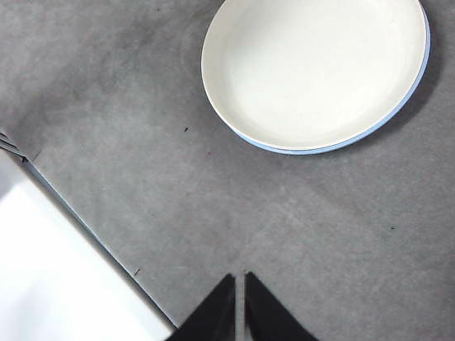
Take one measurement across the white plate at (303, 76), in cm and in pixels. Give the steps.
Real size: about 19.6 cm
Edges: (203, 77), (420, 77)
Size in the image = 420 - 203 = 217 px
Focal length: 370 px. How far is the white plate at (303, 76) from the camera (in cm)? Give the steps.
Distance = focal length * real size / size in the image = 370 * 19.6 / 217 = 33.4 cm
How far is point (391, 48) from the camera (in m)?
0.333
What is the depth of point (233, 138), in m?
0.380
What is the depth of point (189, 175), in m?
0.385
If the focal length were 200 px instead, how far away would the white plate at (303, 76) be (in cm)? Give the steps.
Distance = focal length * real size / size in the image = 200 * 19.6 / 217 = 18.1 cm
